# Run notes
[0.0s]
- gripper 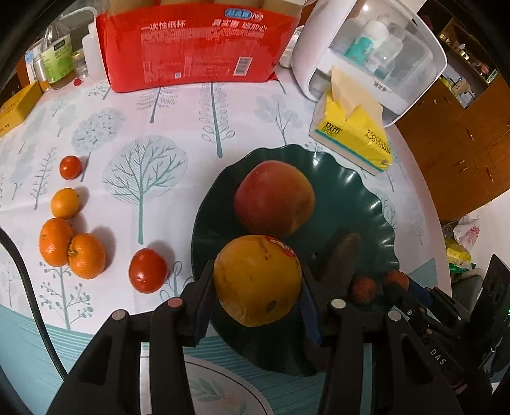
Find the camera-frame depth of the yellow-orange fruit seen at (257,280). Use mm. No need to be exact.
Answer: roughly 86 millimeters
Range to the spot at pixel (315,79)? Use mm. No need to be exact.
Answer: roughly 265 millimeters
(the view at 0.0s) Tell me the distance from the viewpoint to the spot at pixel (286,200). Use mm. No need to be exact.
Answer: roughly 145 millimeters
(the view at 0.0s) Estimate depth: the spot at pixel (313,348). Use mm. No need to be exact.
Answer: roughly 134 millimeters
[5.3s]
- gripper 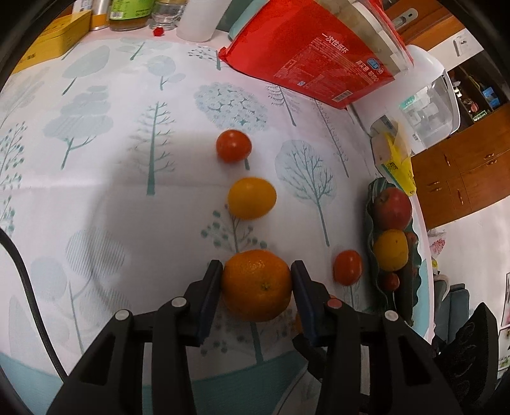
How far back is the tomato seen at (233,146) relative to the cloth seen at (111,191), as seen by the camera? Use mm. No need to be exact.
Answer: roughly 36 millimeters
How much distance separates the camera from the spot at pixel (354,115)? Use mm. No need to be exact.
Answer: roughly 389 millimeters
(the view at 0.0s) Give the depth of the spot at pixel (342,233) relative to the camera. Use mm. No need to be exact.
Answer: roughly 213 millimeters
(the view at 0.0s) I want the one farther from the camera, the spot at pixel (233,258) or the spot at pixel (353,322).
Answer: the spot at pixel (233,258)
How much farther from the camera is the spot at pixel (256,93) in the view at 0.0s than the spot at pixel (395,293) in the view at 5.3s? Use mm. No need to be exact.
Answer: 51 millimeters
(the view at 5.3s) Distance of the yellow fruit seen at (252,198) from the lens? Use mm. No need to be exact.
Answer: roughly 132 millimeters
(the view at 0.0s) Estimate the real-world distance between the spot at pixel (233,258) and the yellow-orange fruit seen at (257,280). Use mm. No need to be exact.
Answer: roughly 16 millimeters
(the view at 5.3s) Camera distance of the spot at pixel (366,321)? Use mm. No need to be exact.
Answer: roughly 67 millimeters
